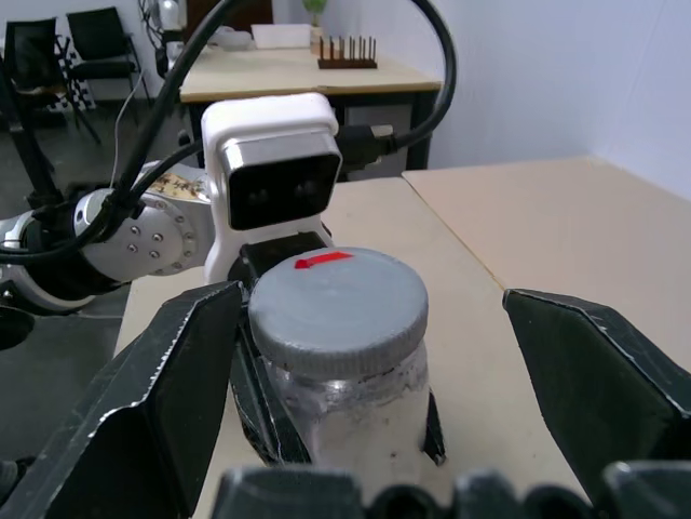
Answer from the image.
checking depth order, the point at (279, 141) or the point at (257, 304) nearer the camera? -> The point at (257, 304)
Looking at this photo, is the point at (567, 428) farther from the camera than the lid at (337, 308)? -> No
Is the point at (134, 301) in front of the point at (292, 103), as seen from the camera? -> No
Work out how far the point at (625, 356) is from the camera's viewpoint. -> 6.5 centimeters
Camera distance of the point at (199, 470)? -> 7.1 centimeters
